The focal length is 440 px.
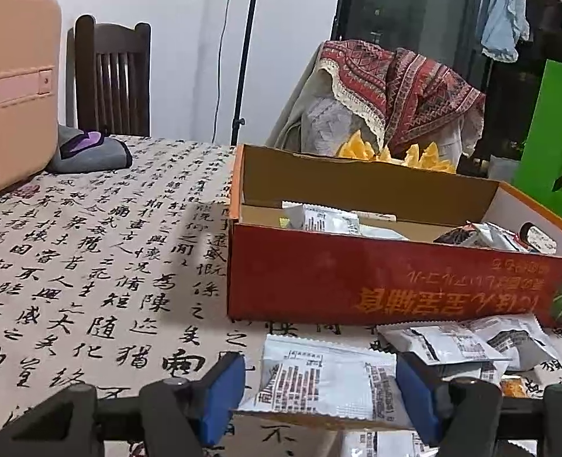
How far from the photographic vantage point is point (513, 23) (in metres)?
2.208

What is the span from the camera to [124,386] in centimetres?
21.6

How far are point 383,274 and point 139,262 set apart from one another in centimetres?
19.4

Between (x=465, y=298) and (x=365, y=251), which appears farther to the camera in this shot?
(x=465, y=298)

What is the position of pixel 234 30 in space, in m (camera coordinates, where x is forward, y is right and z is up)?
(1.695, -0.206, 0.826)

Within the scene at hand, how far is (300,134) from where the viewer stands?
1.261m

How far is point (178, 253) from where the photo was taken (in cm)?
36.8

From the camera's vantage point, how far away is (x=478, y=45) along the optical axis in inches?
92.54

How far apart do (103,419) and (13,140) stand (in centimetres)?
45.5

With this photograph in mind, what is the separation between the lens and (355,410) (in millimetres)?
132

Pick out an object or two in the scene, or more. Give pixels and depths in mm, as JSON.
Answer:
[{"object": "white snack packet", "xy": [326, 384], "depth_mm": 142}, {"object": "red box", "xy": [383, 274], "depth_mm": 279}]

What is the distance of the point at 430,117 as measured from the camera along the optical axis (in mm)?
1191

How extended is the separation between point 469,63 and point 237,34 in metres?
1.137

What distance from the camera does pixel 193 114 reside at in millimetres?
1895

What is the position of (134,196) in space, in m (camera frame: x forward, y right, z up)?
(0.481, -0.168, 0.037)

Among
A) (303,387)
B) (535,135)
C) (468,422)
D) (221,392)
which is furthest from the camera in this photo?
(535,135)

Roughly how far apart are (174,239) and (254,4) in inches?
60.42

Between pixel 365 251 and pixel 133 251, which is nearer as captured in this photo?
pixel 365 251
